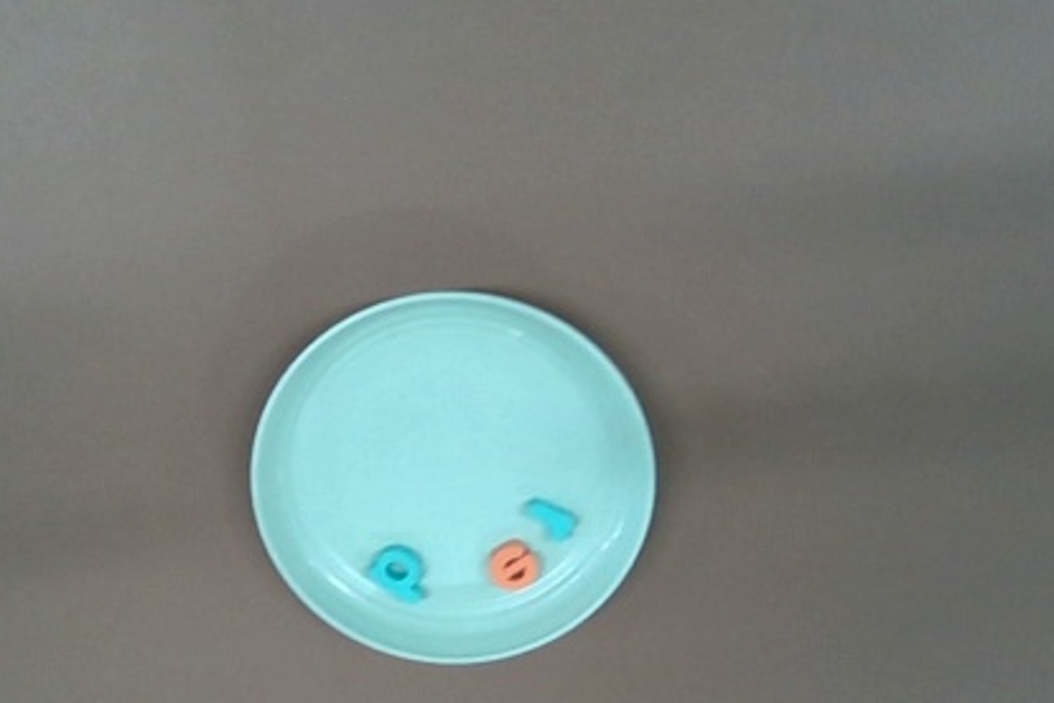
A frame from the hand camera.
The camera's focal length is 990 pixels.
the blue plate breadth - 19.8 centimeters
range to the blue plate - 49.5 centimeters
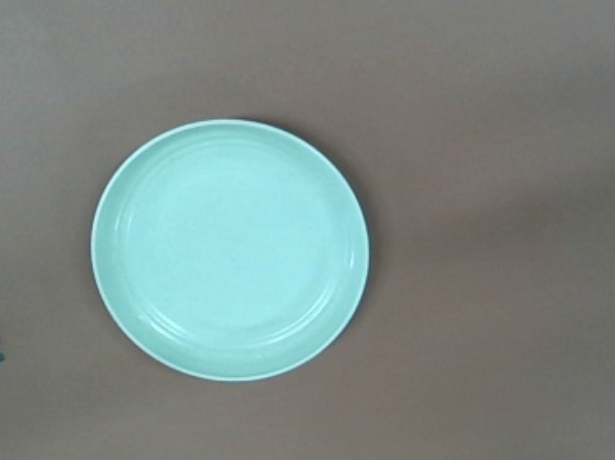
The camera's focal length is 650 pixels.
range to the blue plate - 48.3 centimeters
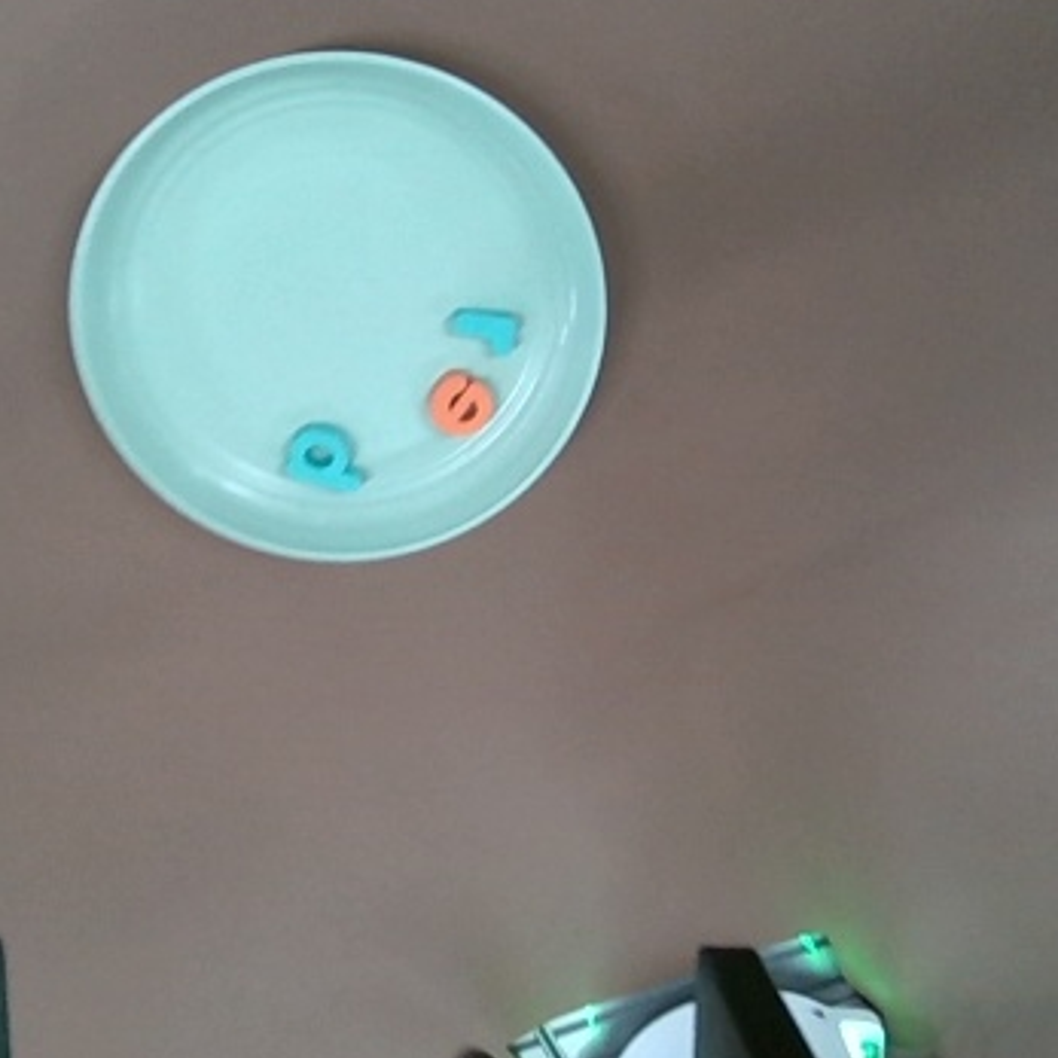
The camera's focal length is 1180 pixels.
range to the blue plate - 44.2 centimeters
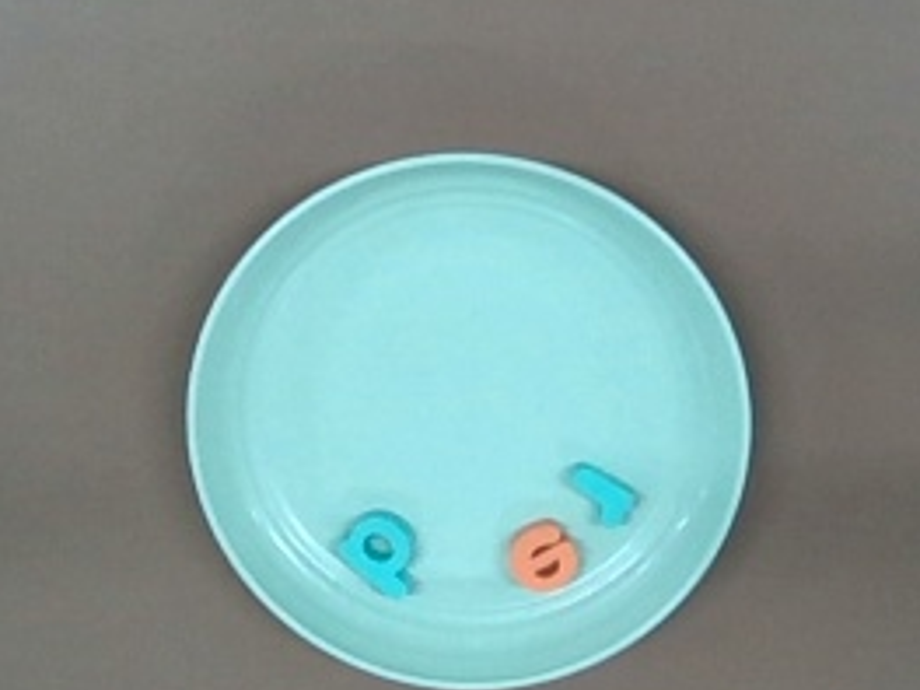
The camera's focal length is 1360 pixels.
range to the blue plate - 49.2 centimeters
